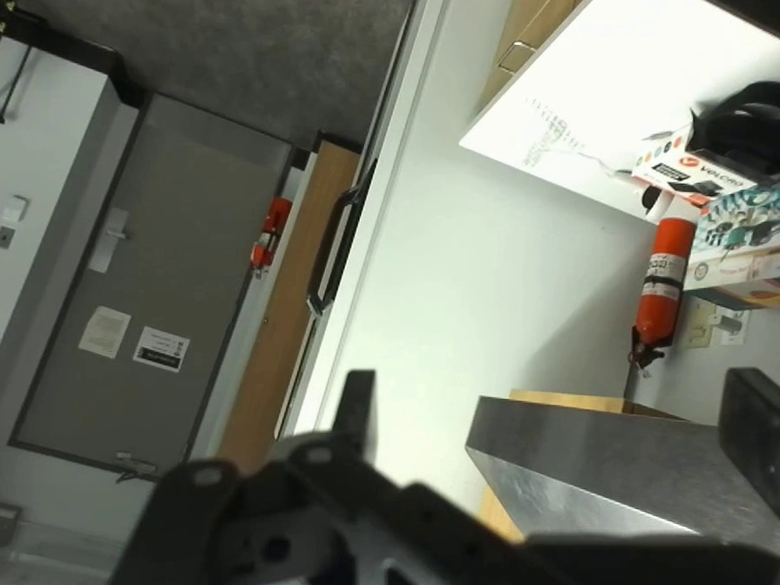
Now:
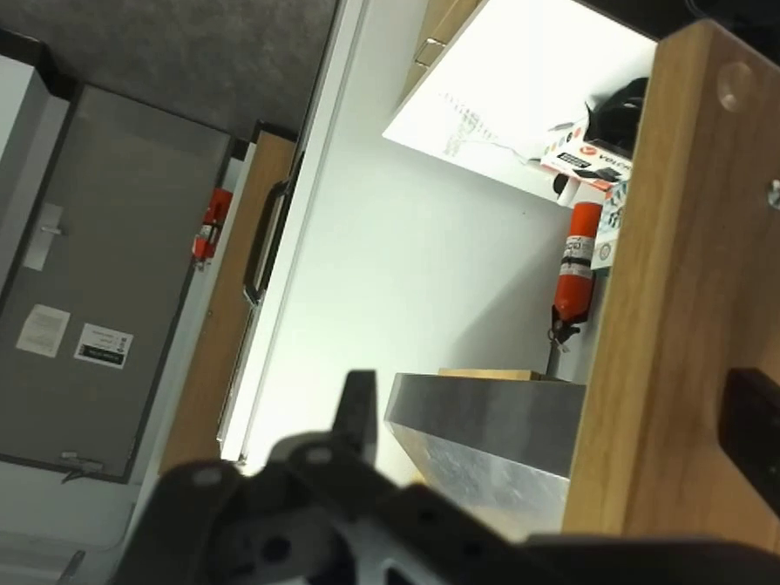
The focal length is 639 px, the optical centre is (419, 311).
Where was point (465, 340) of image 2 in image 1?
[538, 359]
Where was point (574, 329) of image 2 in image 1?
[657, 354]
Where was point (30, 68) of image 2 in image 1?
[104, 76]
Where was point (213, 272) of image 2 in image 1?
[271, 279]
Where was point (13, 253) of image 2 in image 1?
[80, 255]
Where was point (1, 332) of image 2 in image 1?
[65, 332]
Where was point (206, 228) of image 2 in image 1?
[265, 236]
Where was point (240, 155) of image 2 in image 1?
[300, 165]
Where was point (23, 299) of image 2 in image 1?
[87, 300]
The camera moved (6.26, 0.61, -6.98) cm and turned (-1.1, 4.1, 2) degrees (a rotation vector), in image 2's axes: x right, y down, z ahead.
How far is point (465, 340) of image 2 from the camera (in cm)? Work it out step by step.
Match in image 1: (538, 359)
Lens distortion: small
Without the rotation = (538, 359) rotated by (1.1, -4.1, -2) degrees = (492, 343)
Shift in x = 492 - 465 = 27 px
Pixels from centre = 492 - 419 = 73 px
Depth = (focal length × move right - pixels from centre × move ahead) / shift = (639 × 6.26 - 73 × (-6.98)) / 27 = (4000.14 - (-509.54)) / 27 = 4509.68 / 27 = 167.0 cm
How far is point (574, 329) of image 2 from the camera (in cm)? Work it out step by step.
Match in image 1: (657, 354)
Lens distortion: small
Without the rotation = (657, 354) rotated by (1.1, -4.1, -2) degrees = (607, 333)
Shift in x = 607 - 574 = 33 px
Pixels from centre = 607 - 419 = 188 px
Depth = (focal length × move right - pixels from centre × move ahead) / shift = (639 × 6.26 - 188 × (-6.98)) / 33 = (4000.14 - (-1312.24)) / 33 = 5312.38 / 33 = 161.0 cm
